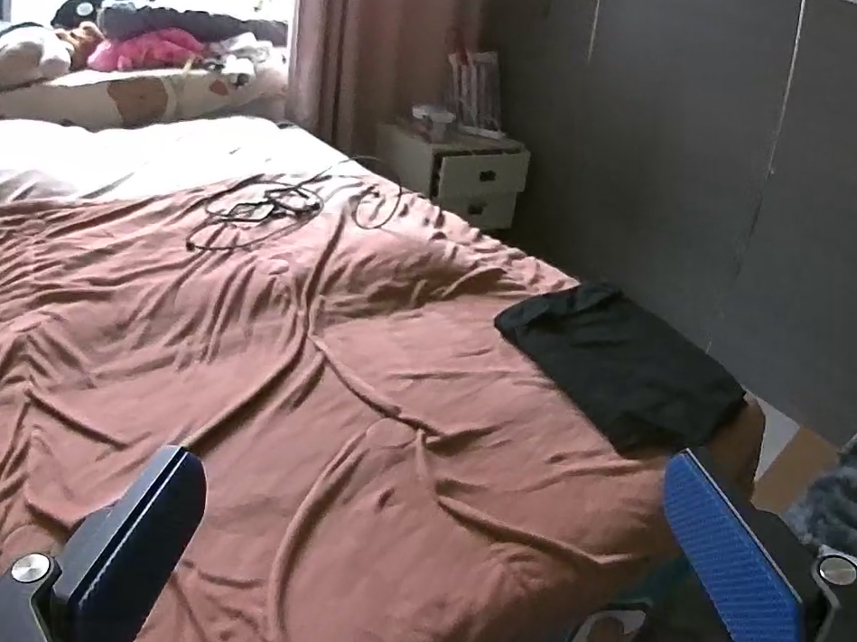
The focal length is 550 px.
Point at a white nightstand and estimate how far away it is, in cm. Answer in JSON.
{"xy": [471, 176], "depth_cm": 177.5}
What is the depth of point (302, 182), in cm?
115.9
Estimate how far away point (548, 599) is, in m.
0.395
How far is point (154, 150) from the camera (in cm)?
125.9
